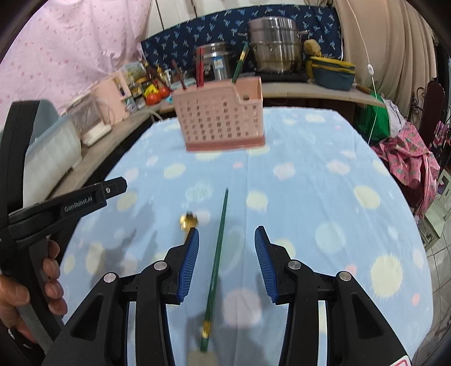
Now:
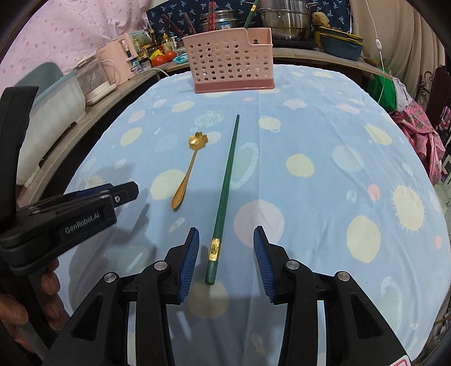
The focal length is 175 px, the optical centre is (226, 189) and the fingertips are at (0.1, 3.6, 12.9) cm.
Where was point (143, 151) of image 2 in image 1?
[139, 222]
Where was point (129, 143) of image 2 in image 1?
[125, 210]
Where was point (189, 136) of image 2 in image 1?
[181, 216]
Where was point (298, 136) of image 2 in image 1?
[284, 216]
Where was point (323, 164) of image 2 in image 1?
[305, 250]
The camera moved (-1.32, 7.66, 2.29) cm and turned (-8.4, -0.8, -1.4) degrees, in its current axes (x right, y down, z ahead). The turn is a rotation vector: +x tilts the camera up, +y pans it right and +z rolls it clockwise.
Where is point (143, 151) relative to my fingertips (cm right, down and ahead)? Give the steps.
Same point in image 1: (139, 222)
Lens distortion: too large to triangulate
Depth by eye ≈ 25.1 cm
Right of the camera ≈ -13.1 cm
Down from the camera ≈ -5.9 cm
From the fingertips = (right, down, depth) − fingertips = (-13.1, -5.9, 25.1) − (0.1, 3.6, 12.9) = (-13.2, -9.5, 12.2) cm
Between the fingers? no
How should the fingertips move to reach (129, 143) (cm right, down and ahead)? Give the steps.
Same point in image 1: (125, 210)
Lens distortion: too large to triangulate
Depth by eye ≈ 27.9 cm
Right of the camera ≈ -17.9 cm
Down from the camera ≈ -8.5 cm
From the fingertips = (right, down, depth) − fingertips = (-17.9, -8.5, 27.9) − (0.1, 3.6, 12.9) = (-18.0, -12.1, 15.0) cm
Between the fingers? no
